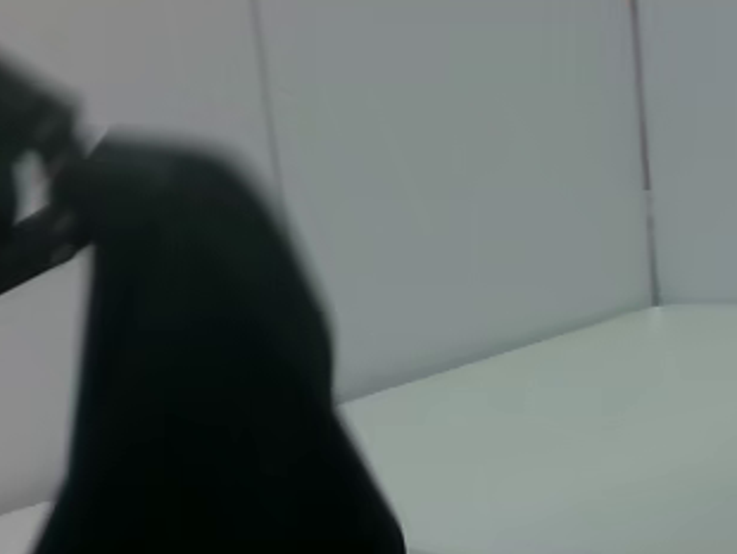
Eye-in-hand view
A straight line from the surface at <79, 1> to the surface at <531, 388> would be 399 mm long.
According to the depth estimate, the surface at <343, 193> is 1054 mm from the camera.
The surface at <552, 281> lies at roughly 1201 mm from the camera.
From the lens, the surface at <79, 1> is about 914 mm away.
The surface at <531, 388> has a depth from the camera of 1023 mm.
